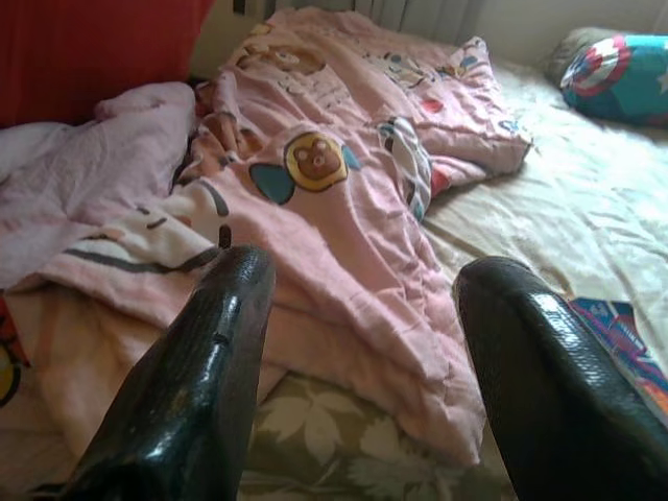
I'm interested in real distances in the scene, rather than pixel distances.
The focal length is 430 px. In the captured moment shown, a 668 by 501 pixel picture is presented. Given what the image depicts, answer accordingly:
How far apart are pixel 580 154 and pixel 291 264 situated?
2.769 ft

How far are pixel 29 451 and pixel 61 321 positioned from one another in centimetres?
8.9

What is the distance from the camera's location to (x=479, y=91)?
3.320 ft

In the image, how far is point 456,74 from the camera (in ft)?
3.648

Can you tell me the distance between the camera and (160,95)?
0.529 meters

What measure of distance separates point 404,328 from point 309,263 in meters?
0.098

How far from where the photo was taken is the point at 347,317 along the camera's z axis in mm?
337

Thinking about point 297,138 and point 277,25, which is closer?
point 297,138

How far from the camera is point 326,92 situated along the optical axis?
2.579ft

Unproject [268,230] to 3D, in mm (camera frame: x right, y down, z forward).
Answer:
(-59, -19, 373)

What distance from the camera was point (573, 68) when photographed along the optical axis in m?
1.173

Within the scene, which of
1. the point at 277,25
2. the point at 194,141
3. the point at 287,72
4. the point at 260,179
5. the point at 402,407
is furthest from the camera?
the point at 277,25

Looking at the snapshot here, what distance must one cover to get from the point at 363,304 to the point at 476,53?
42.60 inches

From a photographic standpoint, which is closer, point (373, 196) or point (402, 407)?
point (402, 407)

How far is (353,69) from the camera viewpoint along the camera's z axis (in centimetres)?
90.0

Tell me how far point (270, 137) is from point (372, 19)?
3.490ft

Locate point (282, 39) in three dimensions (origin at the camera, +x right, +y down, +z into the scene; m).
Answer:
(-0.128, -0.515, 1.005)

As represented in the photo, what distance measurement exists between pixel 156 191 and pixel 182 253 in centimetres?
12.5

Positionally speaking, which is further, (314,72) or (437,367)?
(314,72)

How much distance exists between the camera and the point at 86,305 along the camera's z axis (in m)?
0.298

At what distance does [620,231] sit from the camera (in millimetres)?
685

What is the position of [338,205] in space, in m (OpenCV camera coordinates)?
(0.003, -0.047, 0.424)

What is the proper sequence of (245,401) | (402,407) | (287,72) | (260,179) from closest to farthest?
(245,401) → (402,407) → (260,179) → (287,72)
